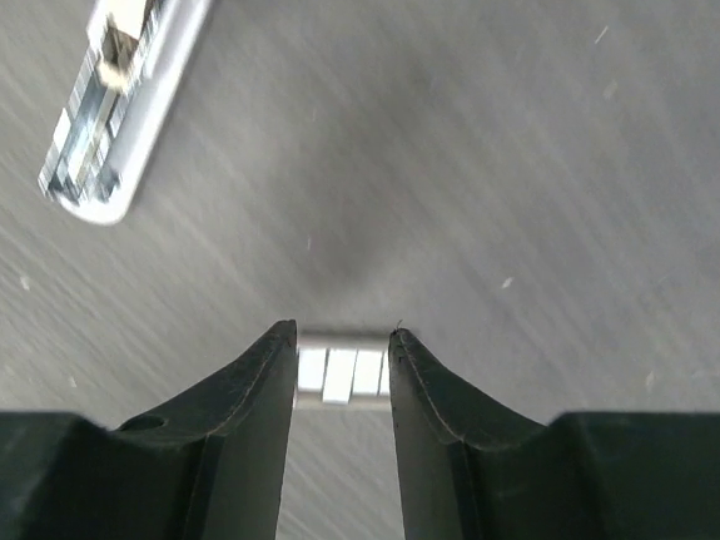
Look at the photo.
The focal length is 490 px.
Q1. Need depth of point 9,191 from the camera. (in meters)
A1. 0.196 m

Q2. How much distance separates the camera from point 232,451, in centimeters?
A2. 6.8 cm

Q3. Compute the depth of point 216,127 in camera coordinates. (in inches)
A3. 7.7 in

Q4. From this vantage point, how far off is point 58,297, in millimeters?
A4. 210 mm

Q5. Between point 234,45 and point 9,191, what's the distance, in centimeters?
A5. 11.0 cm

